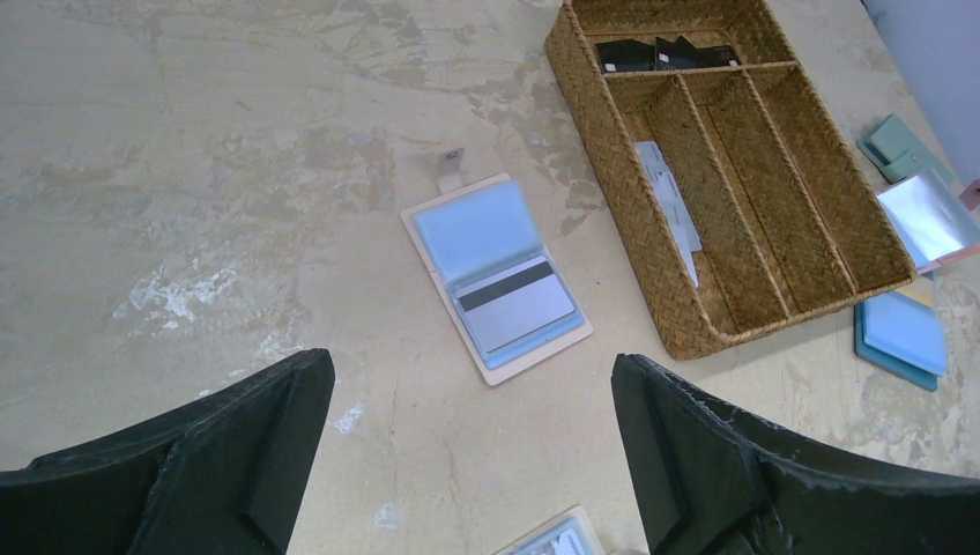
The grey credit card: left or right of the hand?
Right
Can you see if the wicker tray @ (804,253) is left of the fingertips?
No
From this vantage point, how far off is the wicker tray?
47.1 cm
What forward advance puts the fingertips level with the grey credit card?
17.6 cm
